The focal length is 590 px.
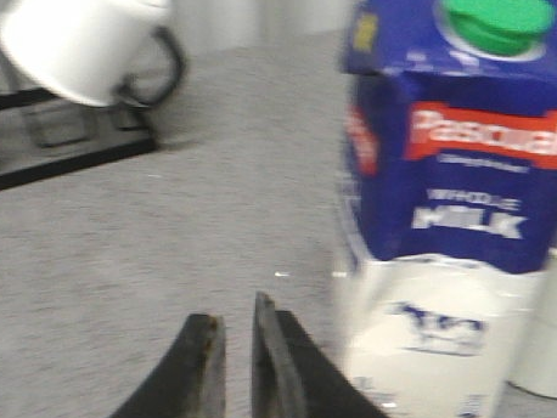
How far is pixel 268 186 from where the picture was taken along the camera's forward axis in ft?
1.513

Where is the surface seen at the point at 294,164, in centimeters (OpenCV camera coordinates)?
(1.3, -3.6, 48.6)

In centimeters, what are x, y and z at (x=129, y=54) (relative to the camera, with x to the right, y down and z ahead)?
(-10.3, -10.8, 41.0)

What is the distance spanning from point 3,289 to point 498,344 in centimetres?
28.8

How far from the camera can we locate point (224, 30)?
657 millimetres

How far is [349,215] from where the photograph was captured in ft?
0.838

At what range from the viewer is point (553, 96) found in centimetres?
19.1

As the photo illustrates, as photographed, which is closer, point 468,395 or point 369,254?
point 369,254

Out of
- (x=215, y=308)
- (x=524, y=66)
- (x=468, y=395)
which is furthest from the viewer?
(x=215, y=308)

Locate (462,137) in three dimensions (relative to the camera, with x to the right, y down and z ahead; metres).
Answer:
(0.060, -0.023, 0.201)

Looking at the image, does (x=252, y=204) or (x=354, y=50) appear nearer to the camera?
(x=354, y=50)

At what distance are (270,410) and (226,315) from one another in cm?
26.6

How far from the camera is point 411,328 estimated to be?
0.257 meters

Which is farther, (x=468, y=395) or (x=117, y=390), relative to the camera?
(x=117, y=390)

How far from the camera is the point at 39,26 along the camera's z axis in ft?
1.253

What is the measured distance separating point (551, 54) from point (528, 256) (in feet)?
0.249

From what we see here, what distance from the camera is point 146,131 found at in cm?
49.8

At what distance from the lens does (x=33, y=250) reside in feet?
1.304

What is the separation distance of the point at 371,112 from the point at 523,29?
5.4 centimetres

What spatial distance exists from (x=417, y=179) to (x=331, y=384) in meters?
0.135

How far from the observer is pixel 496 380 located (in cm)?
27.9

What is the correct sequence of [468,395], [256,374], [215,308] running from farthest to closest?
[215,308] → [468,395] → [256,374]

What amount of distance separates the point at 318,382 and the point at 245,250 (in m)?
0.316
